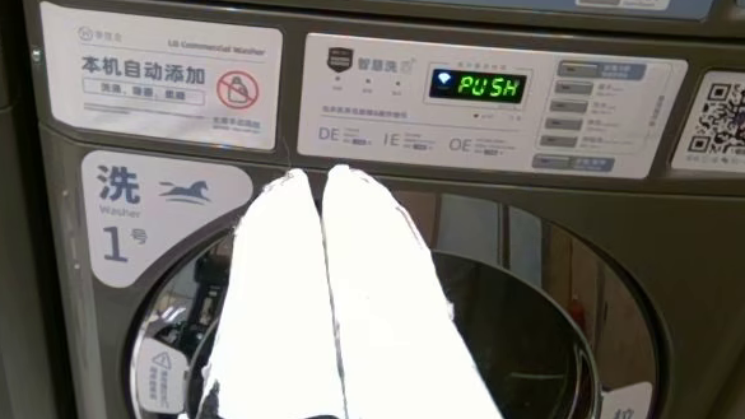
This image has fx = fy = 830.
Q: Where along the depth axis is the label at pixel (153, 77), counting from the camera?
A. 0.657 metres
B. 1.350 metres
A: A.
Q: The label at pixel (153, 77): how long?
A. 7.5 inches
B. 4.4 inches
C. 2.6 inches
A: A.
